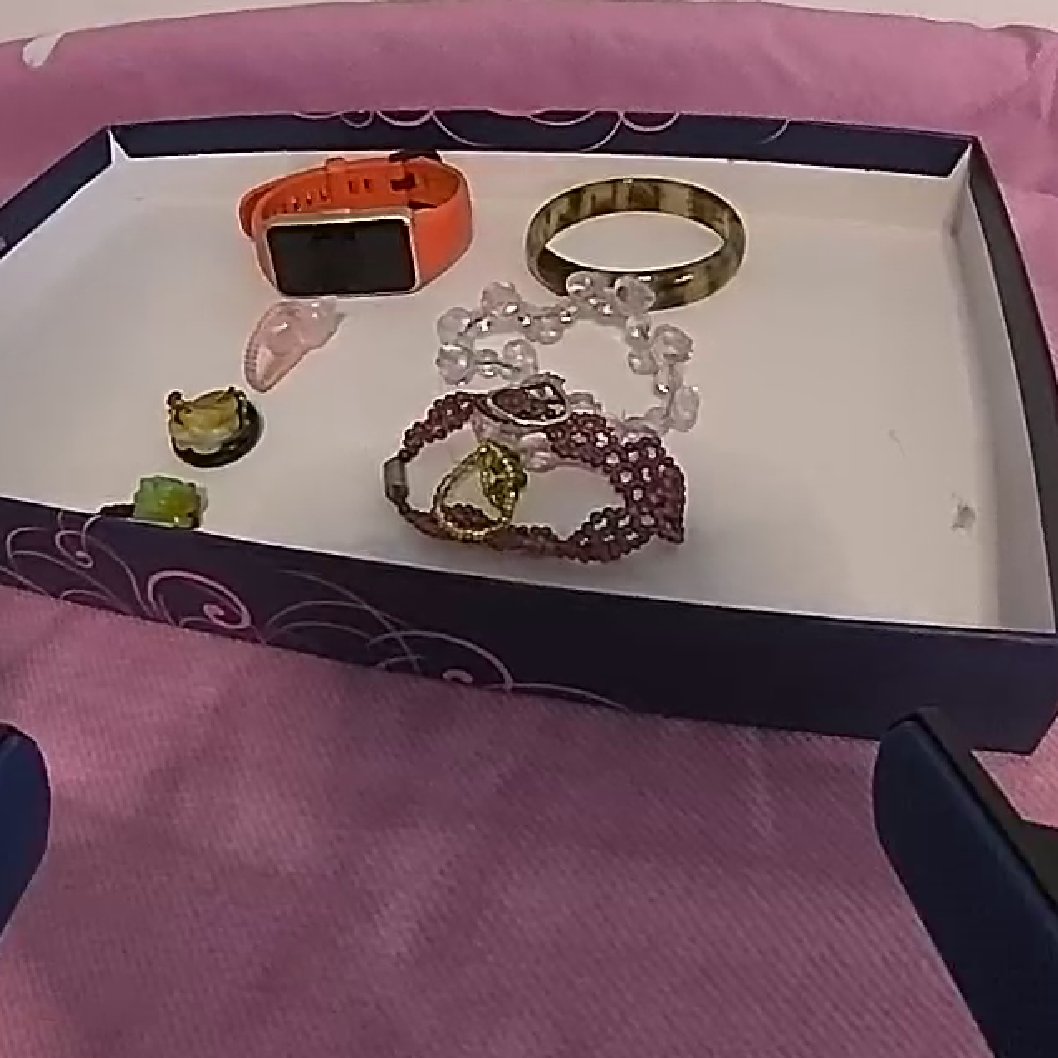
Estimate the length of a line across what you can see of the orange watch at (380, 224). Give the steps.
True size ~ 6.5 cm
Edges: (243, 233), (471, 219)
Size in pixels = sqrt((471 - 243)**2 + (233 - 219)**2) = 228 px
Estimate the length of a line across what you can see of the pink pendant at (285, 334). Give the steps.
True size ~ 3.1 cm
Edges: (244, 370), (328, 298)
Size in pixels = sqrt((328 - 244)**2 + (370 - 298)**2) = 111 px
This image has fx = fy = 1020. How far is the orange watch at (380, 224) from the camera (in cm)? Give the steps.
Distance from the camera = focal length * true size / size in pixels = 1020 * 6.5 / 228 = 29.1 cm
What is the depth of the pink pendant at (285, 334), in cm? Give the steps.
Distance from the camera = focal length * true size / size in pixels = 1020 * 3.1 / 111 = 28.5 cm
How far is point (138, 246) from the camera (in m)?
0.329
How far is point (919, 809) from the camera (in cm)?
9.3
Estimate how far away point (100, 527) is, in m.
0.183
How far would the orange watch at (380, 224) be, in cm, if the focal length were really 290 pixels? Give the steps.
Distance from the camera = focal length * true size / size in pixels = 290 * 6.5 / 228 = 8.3 cm
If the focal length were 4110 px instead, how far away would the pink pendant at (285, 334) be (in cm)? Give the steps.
Distance from the camera = focal length * true size / size in pixels = 4110 * 3.1 / 111 = 114.8 cm
